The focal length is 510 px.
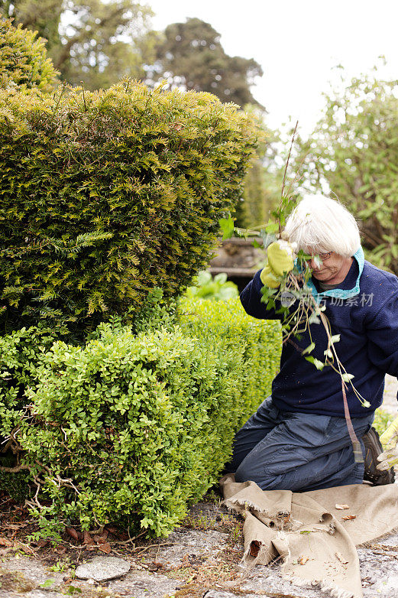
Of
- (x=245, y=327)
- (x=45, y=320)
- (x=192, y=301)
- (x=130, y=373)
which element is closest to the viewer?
(x=130, y=373)

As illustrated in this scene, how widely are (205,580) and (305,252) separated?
5.07 ft

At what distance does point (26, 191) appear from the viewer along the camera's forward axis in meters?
2.32

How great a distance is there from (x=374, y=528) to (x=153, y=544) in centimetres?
114

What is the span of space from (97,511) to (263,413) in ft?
4.50

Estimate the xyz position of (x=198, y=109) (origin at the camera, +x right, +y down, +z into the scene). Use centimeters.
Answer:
(0, -95, 257)

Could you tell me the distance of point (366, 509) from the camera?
274 cm

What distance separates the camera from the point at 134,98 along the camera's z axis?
2.30 m

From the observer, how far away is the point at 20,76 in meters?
2.97

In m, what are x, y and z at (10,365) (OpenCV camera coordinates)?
(-0.86, 0.30, 2.32)

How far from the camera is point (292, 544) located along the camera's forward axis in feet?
7.74

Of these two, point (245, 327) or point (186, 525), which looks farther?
point (245, 327)

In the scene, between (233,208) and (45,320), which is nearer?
(45,320)

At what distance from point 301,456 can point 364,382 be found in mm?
543

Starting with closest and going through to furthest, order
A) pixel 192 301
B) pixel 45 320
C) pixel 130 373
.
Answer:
pixel 130 373
pixel 45 320
pixel 192 301

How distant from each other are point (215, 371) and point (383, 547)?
45.7 inches

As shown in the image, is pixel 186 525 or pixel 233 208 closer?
pixel 186 525

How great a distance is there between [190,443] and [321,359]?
0.94m

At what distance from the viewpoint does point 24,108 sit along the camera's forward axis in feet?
7.34

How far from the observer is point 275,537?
234 centimetres

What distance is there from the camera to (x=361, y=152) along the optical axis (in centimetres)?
814

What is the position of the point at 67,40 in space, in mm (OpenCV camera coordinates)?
(-3438, -6745, 13373)

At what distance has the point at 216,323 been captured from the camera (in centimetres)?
311
